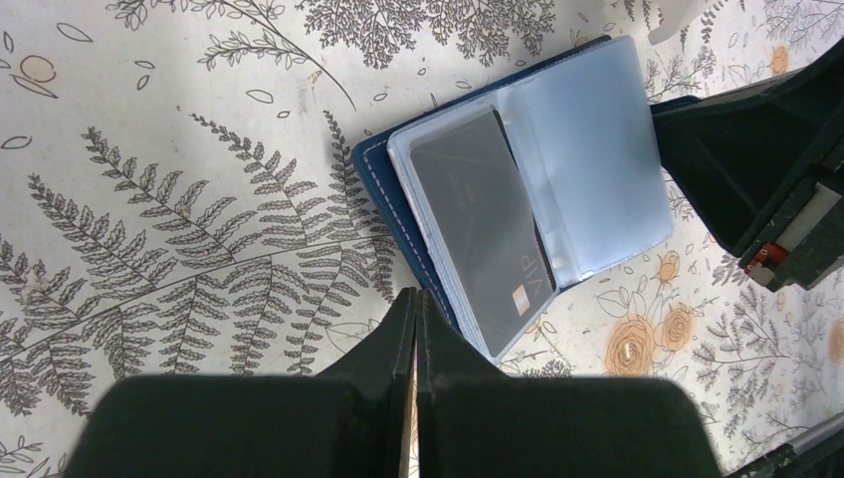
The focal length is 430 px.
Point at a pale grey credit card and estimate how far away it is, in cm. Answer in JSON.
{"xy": [464, 164], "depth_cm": 14.9}
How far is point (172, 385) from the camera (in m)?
0.033
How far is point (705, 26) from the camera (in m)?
0.248
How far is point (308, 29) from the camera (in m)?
0.149
